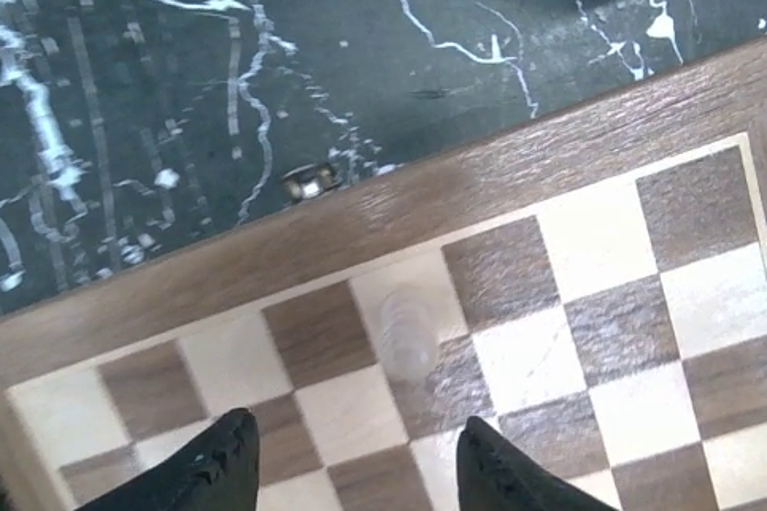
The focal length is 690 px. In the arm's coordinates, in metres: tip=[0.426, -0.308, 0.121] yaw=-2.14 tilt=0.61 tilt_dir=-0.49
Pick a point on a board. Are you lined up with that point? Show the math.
Board: at (618, 267)
Where the gripper would land if lowered straight down: (370, 338)
Gap right in the image ≈ 0.077 m
Gap up in the image ≈ 0.024 m
Image right, in the arm's axes = (cos(yaw), sin(yaw)) = (cos(-2.14), sin(-2.14)) = (-0.539, -0.842)
Image up, in the arm's axes = (-sin(yaw), cos(yaw)) = (0.842, -0.539)
Move = gap right · image right + gap up · image up = 0.077 · (-0.539, -0.842) + 0.024 · (0.842, -0.539) = (-0.021, -0.078) m
Target = tip + move = (0.426, -0.308) + (-0.021, -0.078) = (0.405, -0.386) m
Length of the move = √((-0.021)² + (-0.078)²) = 0.081 m
Lined up (within 0.02 m)? 0.081 ≥ 0.02, so no
